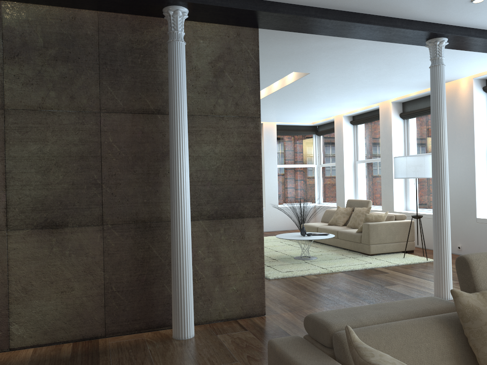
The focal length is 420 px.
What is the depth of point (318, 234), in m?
7.440
